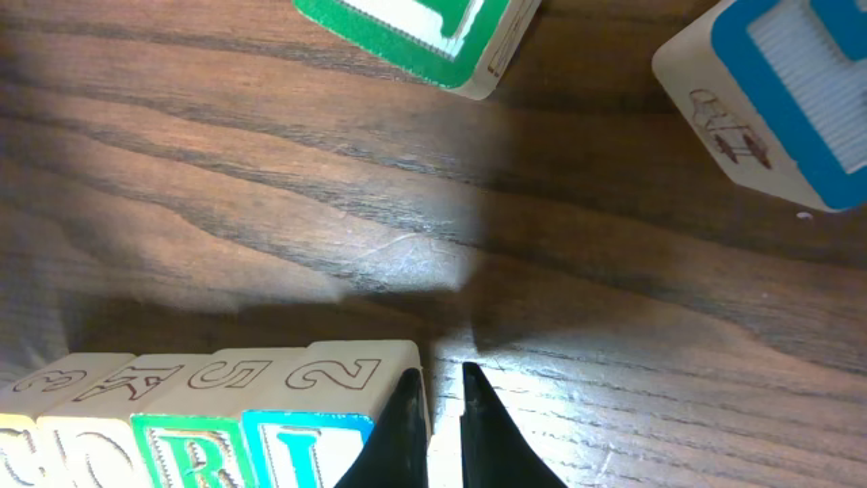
Looking at the image, is the green block at column 172, row 435 situated on the gripper's left or right?
left
Find the gripper-frame vertical offset from the pointing axis to the green block at column 172, row 435.
down 2 mm
